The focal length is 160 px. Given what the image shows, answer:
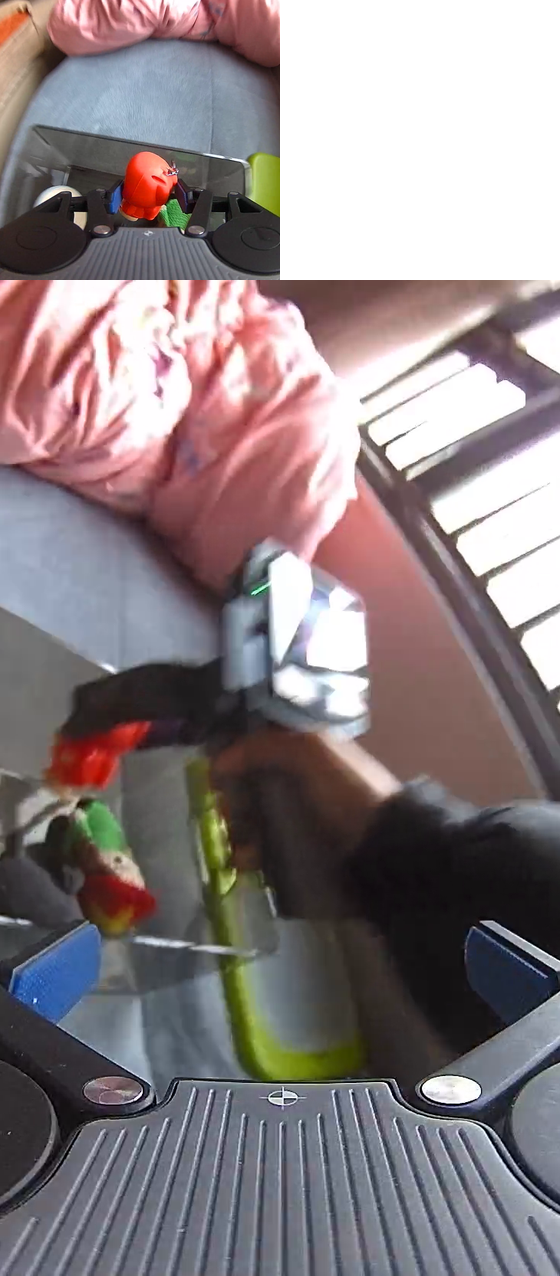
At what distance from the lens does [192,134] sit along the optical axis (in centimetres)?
33.5

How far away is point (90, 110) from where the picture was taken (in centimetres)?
35.7

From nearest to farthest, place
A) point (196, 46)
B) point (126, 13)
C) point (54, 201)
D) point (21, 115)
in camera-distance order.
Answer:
point (54, 201), point (126, 13), point (196, 46), point (21, 115)

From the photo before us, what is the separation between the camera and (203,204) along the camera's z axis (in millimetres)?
73

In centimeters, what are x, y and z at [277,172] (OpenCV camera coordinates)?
(30.6, 7.1, 25.8)

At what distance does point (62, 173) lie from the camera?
0.29 meters

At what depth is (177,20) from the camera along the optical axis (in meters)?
0.35

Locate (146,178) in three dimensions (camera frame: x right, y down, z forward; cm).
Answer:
(0.5, 2.7, 11.2)

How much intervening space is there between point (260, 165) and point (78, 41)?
1.866 ft

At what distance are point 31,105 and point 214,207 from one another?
18.62 inches

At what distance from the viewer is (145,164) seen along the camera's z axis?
0.12 meters

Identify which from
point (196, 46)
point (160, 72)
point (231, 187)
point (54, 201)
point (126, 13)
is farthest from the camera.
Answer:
point (196, 46)

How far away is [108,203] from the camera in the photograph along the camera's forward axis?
92mm

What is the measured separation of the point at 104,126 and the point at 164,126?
0.13m

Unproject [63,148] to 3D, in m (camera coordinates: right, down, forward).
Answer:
(-0.123, 0.013, 0.237)

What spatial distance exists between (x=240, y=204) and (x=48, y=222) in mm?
98

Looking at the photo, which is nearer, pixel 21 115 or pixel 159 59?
pixel 159 59

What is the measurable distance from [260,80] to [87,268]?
63.5 cm

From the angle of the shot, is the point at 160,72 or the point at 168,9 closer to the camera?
the point at 168,9

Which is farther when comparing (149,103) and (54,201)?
(149,103)

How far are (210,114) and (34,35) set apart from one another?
81.8 centimetres

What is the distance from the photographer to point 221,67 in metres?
0.43

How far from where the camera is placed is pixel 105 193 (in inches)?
3.85
